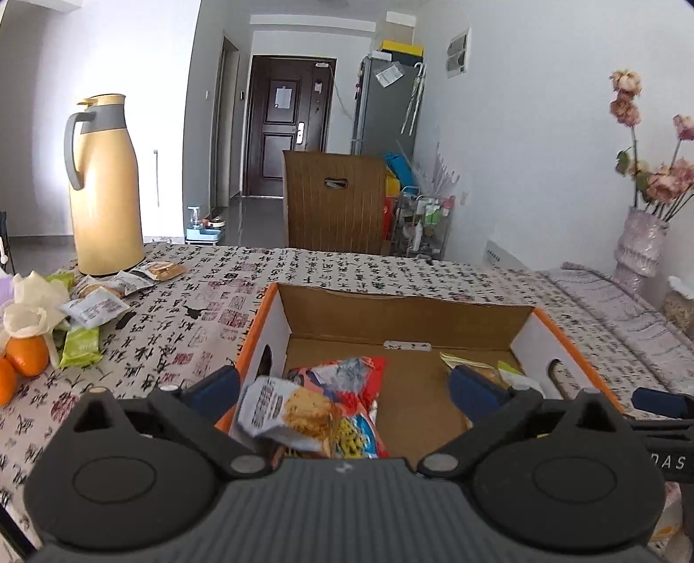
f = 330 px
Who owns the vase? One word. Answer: Unknown
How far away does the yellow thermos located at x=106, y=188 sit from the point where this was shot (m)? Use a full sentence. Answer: From the lens, the yellow thermos located at x=106, y=188 is about 0.41 meters away.
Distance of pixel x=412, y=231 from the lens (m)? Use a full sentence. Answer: From the viewpoint of this photo, pixel x=412, y=231 is 2.12 meters away.
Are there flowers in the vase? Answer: Yes, there are pinkish flowers in the vase.
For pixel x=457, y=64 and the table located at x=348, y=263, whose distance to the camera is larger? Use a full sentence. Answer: From the camera's viewpoint, the farther of pixel x=457, y=64 and the table located at x=348, y=263 is pixel x=457, y=64.
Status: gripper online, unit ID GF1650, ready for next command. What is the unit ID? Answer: The unit ID is GF1650.
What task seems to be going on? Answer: The robot seems to be sorting or packing snack packets in an open box on the table.
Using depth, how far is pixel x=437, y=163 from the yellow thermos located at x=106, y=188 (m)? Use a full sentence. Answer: The straight-line distance between pixel x=437, y=163 and the yellow thermos located at x=106, y=188 is 2.30 meters.
